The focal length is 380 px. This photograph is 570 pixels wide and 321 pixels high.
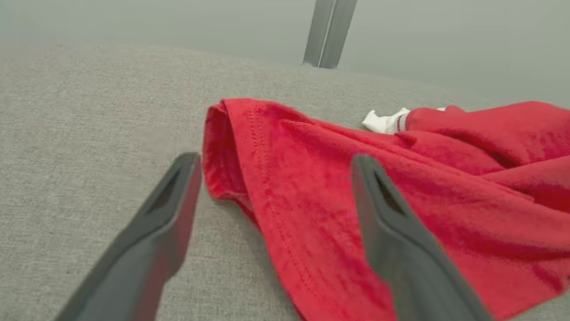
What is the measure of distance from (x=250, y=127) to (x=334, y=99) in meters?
0.189

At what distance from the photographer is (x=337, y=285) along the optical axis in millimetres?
198

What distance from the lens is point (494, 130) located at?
10.04 inches

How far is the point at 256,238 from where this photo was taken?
0.225 m

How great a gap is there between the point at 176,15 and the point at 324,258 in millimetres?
631

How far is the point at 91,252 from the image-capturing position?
0.201 metres

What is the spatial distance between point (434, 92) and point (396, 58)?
34.5 centimetres

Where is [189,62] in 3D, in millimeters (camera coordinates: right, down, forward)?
(-104, -107, 397)

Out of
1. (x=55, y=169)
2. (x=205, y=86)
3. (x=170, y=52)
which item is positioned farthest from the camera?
(x=170, y=52)

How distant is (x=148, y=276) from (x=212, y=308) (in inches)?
5.21

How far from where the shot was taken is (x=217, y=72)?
38.7cm

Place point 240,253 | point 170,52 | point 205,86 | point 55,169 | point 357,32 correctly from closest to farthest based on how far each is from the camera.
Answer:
point 240,253 → point 55,169 → point 205,86 → point 170,52 → point 357,32

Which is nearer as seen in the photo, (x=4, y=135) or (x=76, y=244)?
(x=76, y=244)

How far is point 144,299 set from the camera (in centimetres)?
7.0

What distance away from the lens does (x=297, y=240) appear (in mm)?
204

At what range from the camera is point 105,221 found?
0.217 metres

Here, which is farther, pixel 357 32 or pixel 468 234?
pixel 357 32

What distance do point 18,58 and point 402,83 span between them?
427 millimetres

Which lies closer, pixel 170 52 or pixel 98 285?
pixel 98 285

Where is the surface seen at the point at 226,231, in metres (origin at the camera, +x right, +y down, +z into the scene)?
(-0.035, 0.043, 0.226)

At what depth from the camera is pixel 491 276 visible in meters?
0.228

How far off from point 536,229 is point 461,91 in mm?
286

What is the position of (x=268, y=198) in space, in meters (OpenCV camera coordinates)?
(-0.009, 0.020, 0.205)
